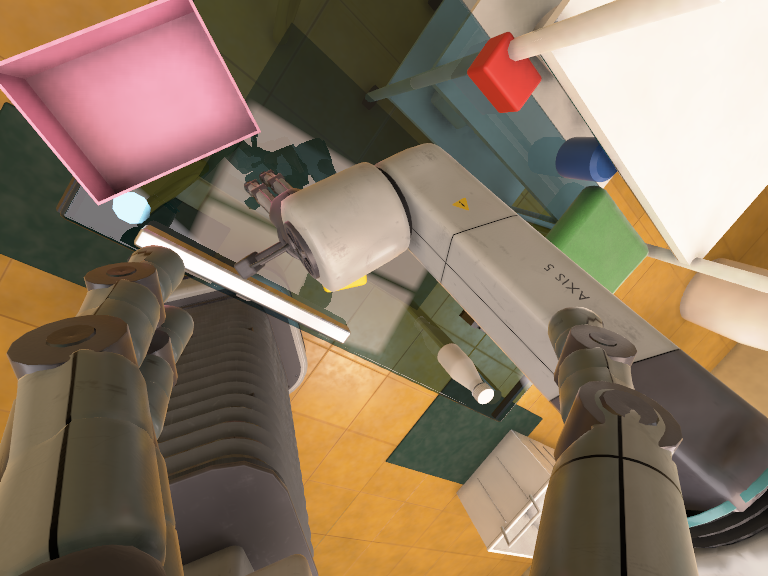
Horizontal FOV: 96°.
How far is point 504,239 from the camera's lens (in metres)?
0.22

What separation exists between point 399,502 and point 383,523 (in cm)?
17.5

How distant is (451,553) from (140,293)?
3096 mm

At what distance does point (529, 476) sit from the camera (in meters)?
1.91

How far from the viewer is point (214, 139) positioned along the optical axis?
448 mm

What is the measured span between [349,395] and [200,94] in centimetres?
140.1

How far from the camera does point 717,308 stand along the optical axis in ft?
6.58

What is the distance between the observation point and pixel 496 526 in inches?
75.35

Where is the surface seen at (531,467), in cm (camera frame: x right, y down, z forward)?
(82.0, 99.8, 192.0)

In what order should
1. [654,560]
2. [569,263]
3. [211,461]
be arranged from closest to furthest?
[654,560], [569,263], [211,461]

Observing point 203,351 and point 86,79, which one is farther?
point 203,351

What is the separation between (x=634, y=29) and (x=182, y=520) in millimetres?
908

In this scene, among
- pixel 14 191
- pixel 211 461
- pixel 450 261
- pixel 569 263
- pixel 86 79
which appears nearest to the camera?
pixel 569 263

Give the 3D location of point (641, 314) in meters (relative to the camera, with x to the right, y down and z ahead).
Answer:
(1.571, 0.162, 2.108)

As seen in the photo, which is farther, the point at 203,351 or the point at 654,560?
the point at 203,351

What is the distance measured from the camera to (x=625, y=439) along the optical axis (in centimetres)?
6.7

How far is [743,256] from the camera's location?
7.293 ft

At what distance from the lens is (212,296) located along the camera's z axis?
98.1 cm

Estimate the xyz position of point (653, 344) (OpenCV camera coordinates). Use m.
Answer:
(0.140, 0.029, 0.179)

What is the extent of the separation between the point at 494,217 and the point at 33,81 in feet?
1.67

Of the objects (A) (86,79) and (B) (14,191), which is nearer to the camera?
(A) (86,79)

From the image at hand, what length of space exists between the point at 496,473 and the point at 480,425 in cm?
32.8

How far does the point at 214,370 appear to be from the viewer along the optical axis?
2.276 feet
